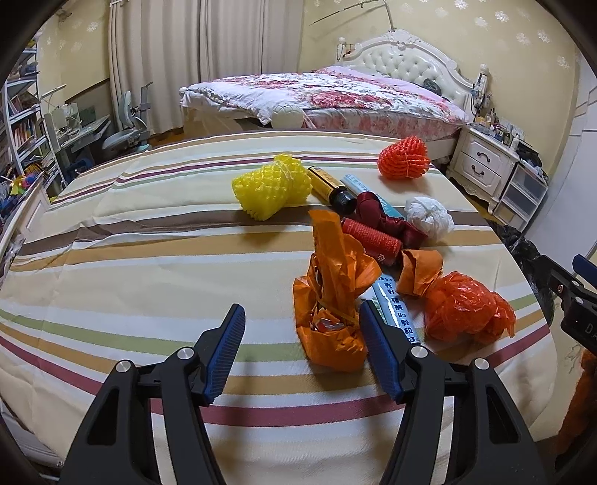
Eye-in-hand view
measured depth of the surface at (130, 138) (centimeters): 144.8
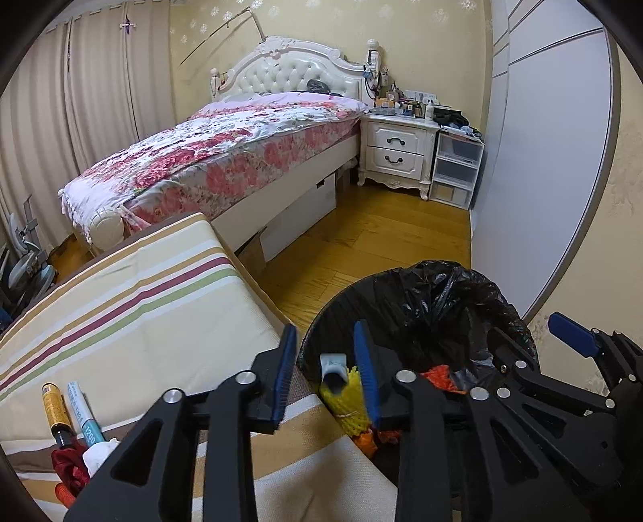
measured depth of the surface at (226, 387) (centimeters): 7.0
